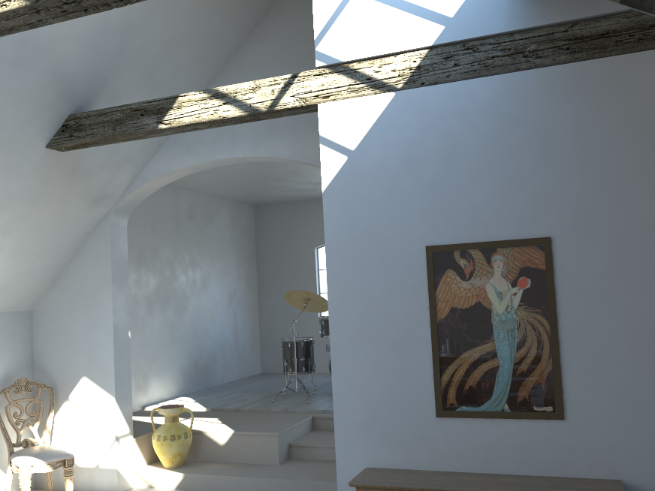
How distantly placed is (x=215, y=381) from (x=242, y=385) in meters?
0.45

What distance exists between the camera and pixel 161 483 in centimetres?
651

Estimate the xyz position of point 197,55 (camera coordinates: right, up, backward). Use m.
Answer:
(-1.13, 1.66, -5.79)

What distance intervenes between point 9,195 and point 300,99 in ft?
8.63

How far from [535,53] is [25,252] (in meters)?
4.70

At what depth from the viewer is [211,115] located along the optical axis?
15.6ft

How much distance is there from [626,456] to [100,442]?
483 centimetres

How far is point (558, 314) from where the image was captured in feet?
12.6

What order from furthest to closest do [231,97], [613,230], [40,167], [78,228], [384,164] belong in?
1. [78,228]
2. [40,167]
3. [231,97]
4. [384,164]
5. [613,230]

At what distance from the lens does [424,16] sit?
4222 millimetres

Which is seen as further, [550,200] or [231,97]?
[231,97]

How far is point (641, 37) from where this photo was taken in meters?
3.78

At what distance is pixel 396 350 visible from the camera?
4.17 m

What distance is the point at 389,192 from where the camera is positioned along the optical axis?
4.24 m

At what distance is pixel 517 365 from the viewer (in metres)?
3.91

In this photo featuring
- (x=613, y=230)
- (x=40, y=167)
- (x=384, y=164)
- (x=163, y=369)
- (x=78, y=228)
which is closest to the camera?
(x=613, y=230)

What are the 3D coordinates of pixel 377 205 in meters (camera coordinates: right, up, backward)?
(0.32, 0.26, -4.27)

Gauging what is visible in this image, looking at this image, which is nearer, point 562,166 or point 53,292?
point 562,166

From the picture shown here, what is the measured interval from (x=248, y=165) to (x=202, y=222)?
2.24 metres

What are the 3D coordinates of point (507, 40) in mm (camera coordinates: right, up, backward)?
(1088, 1237, -4044)

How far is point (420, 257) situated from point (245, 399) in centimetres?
519

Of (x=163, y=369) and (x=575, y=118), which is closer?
(x=575, y=118)

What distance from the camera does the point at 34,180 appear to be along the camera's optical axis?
18.0 feet
